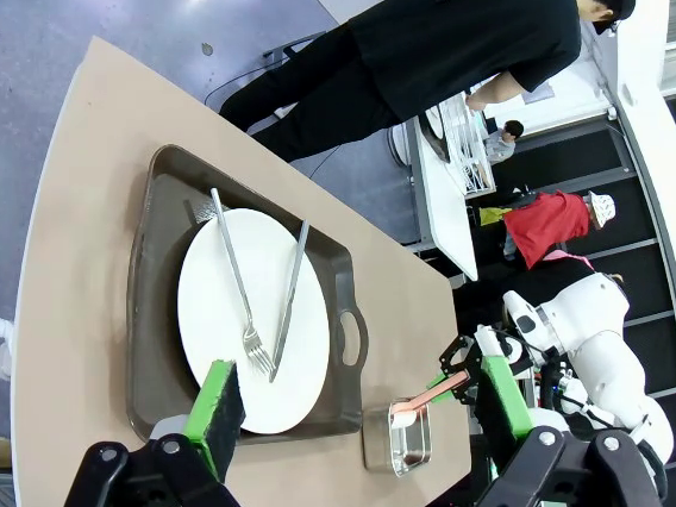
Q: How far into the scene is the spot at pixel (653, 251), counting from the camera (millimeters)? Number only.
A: 3019
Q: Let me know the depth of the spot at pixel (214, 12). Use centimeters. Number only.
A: 190.5
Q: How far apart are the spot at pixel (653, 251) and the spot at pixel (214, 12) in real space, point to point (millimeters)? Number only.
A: 3735
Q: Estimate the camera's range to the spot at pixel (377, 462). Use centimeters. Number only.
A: 61.6
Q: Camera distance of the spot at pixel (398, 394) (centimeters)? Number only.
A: 79.1
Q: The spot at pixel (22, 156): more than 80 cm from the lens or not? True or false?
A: True.
